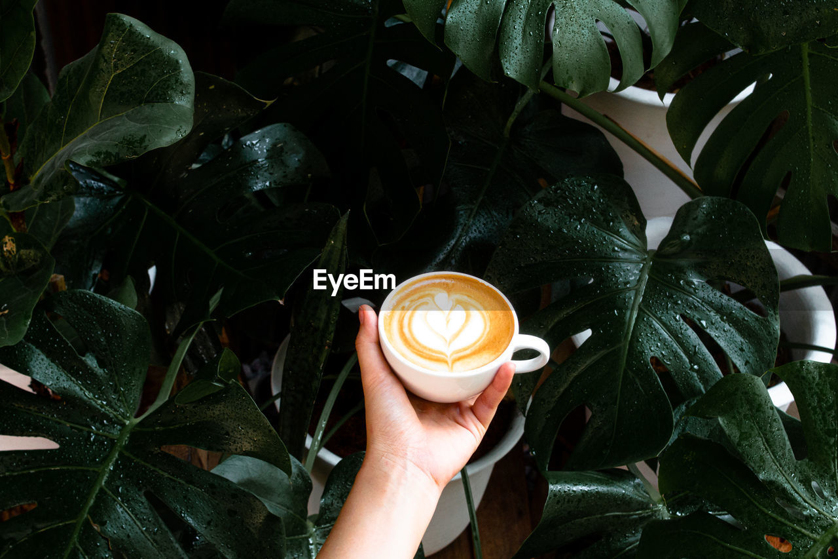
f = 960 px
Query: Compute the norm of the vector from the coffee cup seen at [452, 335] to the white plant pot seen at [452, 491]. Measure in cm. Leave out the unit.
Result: 25.7
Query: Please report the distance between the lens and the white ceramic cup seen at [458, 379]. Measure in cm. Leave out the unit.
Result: 66.1
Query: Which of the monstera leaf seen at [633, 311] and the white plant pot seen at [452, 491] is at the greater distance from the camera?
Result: white plant pot
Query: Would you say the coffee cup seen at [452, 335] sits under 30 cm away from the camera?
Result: Nope.
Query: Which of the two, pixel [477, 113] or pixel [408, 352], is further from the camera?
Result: pixel [477, 113]
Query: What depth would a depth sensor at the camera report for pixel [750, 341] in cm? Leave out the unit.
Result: 75.2
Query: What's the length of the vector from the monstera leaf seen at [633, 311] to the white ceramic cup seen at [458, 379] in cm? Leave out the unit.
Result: 18.4
